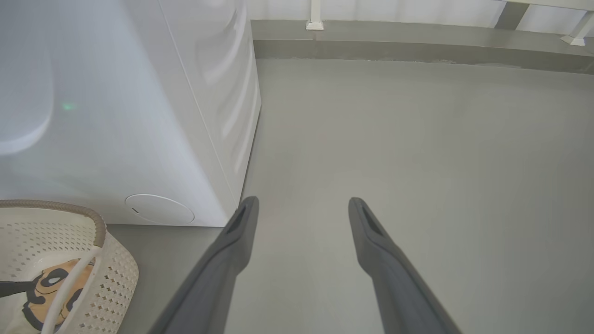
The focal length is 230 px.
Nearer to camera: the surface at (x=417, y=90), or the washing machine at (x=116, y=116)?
washing machine at (x=116, y=116)
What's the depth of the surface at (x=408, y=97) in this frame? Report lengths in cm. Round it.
74
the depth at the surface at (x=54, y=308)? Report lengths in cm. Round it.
23
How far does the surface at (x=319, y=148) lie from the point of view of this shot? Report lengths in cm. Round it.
60
